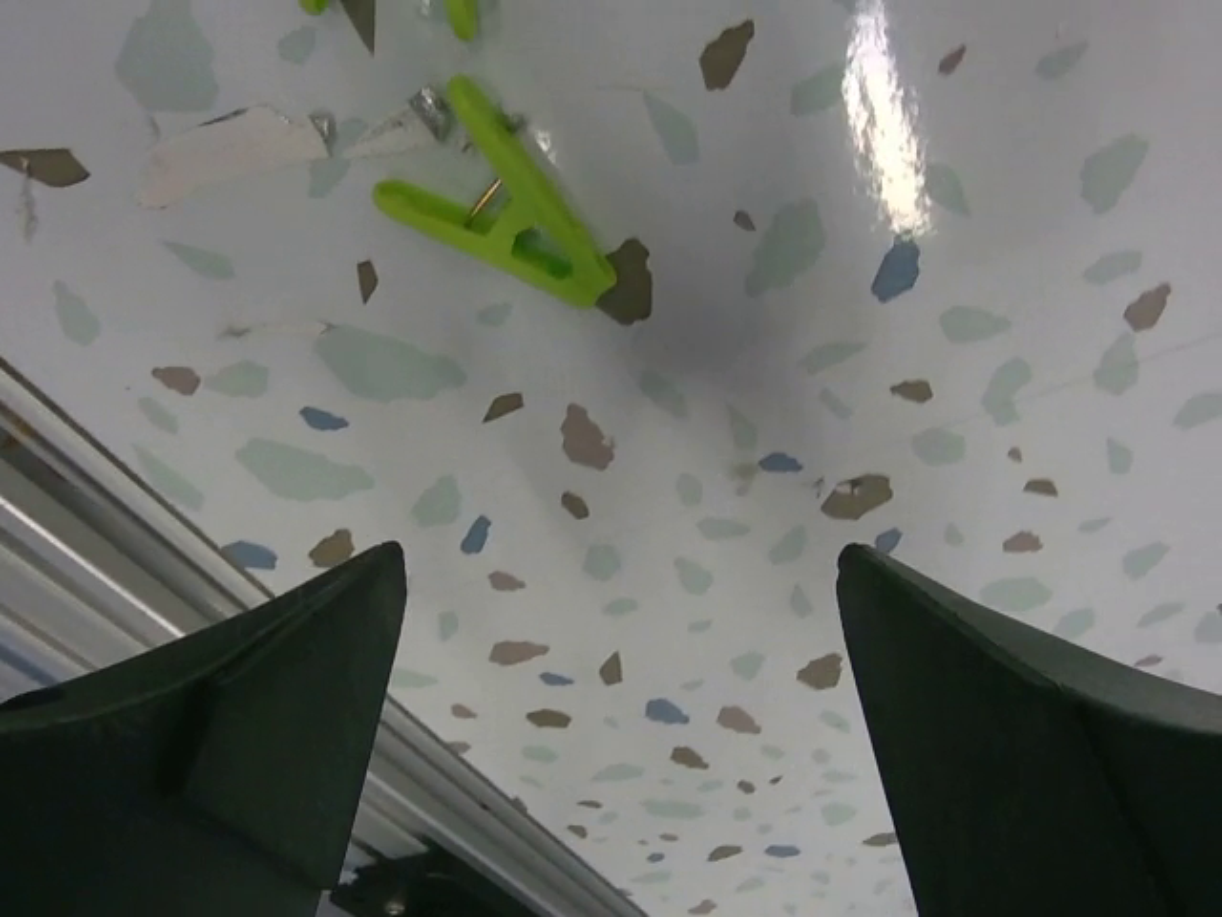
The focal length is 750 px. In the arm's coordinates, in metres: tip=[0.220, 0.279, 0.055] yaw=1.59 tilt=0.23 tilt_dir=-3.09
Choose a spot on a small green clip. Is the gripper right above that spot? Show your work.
Small green clip: at (506, 237)
Spot straight below the gripper: (621, 426)
Offset right in the picture ~ -0.022 m
Offset up in the picture ~ 0.051 m
Picture right, in the arm's axes = (cos(yaw), sin(yaw)) = (cos(1.59), sin(1.59)) = (-0.019, 1.000)
Picture up, in the arm's axes = (-sin(yaw), cos(yaw)) = (-1.000, -0.019)
Move = offset right * picture right + offset up * picture up = -0.022 * (-0.019, 1.000) + 0.051 * (-1.000, -0.019) = (-0.051, -0.023) m
New position = tip + move = (0.220, 0.279) + (-0.051, -0.023) = (0.169, 0.256) m
Length of the move = sqrt((-0.051)**2 + (-0.023)**2) = 0.056 m
Lined up (within 0.02 m)? 0.056 >= 0.02, so no
